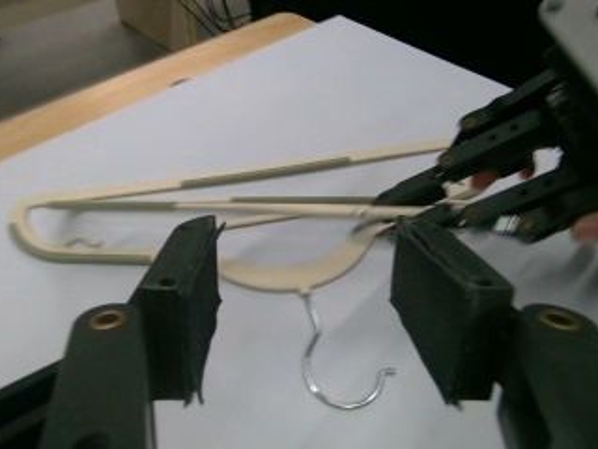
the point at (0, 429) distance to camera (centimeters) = 6
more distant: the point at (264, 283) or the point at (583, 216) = point at (264, 283)
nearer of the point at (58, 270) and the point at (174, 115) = point at (58, 270)
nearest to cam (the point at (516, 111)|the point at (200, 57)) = point at (516, 111)
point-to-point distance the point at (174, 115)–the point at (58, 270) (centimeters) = 20
